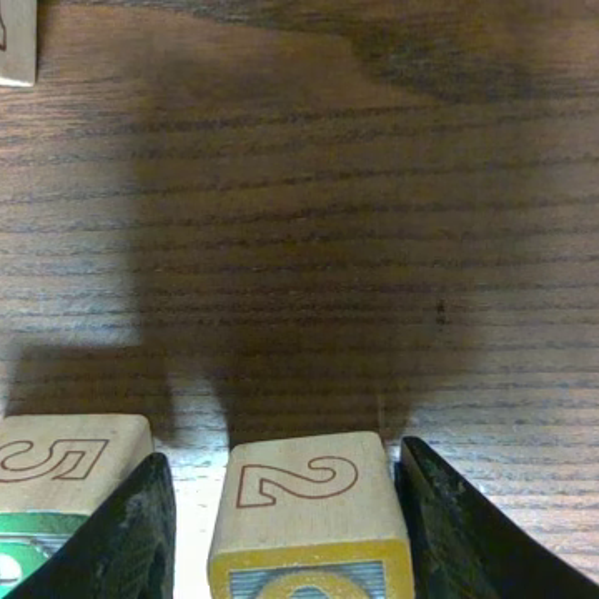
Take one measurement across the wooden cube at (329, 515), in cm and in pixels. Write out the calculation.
True size ≈ 2.7 cm
Opposite edges: (218, 515), (401, 515)
Apparent size = 401 - 218 = 183 px
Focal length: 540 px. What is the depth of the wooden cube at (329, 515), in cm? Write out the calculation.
Distance from the camera = focal length * true size / apparent size = 540 * 2.7 / 183 = 8.0 cm
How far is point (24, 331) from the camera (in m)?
0.102
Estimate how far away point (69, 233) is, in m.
0.096
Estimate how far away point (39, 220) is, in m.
0.096
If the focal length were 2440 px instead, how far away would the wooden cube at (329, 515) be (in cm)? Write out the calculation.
Distance from the camera = focal length * true size / apparent size = 2440 * 2.7 / 183 = 36.0 cm
